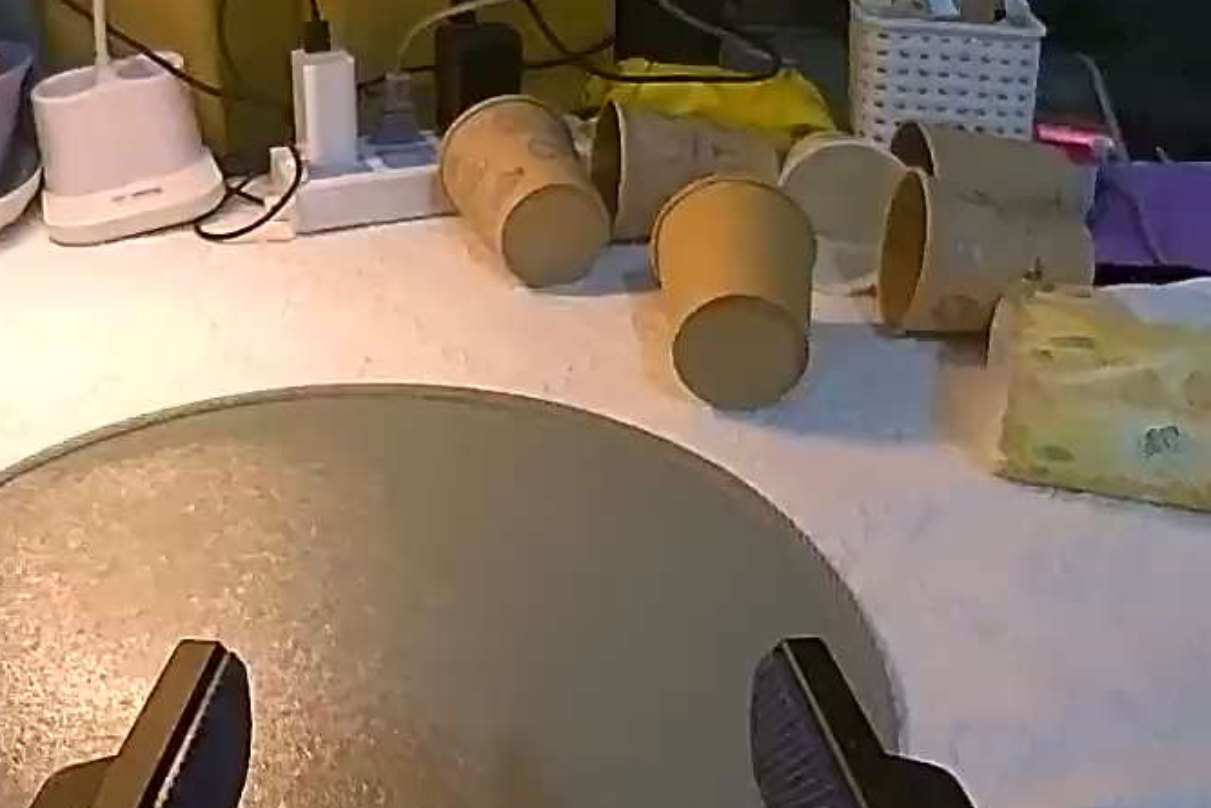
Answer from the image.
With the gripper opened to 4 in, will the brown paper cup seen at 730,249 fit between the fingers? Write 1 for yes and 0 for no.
1
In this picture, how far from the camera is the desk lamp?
23.4 in.
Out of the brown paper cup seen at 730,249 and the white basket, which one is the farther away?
The white basket.
